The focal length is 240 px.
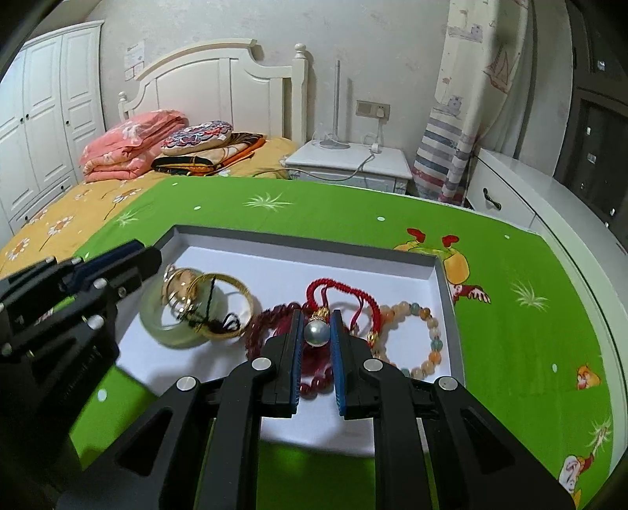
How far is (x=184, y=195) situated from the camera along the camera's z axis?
0.373 metres

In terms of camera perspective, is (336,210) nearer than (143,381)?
No

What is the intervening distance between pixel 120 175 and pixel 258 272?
4.407ft

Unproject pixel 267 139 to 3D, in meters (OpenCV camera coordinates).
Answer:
(-0.268, -0.653, 1.196)

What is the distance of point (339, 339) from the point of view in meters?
0.091

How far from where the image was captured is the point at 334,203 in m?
0.343

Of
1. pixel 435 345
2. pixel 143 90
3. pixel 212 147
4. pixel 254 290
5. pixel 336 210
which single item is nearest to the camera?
pixel 435 345

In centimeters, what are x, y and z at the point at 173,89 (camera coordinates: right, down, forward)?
(-92.9, -110.9, 108.1)

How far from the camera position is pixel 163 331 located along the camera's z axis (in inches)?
6.31

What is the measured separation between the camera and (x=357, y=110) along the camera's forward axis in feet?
3.552

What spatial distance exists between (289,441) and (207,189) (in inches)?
15.75

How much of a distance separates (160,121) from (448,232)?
5.009ft

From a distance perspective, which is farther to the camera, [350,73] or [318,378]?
[350,73]

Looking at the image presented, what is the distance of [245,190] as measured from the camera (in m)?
0.380

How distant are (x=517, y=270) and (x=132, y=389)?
44.6 centimetres

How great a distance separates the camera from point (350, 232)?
0.963ft

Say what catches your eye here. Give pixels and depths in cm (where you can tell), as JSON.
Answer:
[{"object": "pastel bead bracelet", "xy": [426, 341]}, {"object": "red cord", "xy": [342, 288]}, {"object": "jade bangle", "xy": [169, 324]}, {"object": "grey-rimmed white tray", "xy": [298, 245], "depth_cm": 23.3}, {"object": "green sheet", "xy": [510, 314], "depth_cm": 19.2}]

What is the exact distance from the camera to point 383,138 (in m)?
1.151
